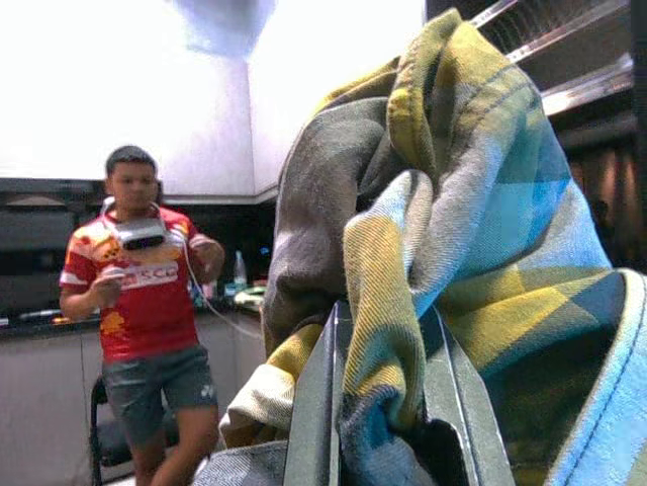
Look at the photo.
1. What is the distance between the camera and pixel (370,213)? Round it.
3 inches.
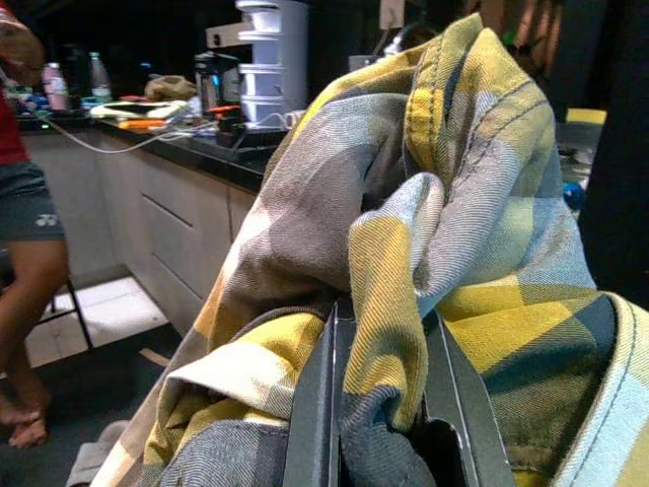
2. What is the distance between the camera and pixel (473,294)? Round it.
4 inches.
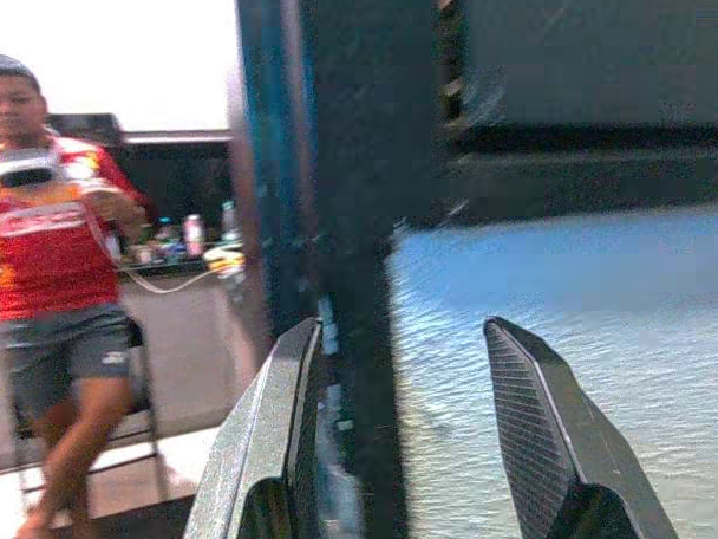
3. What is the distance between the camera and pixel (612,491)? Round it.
3 inches.
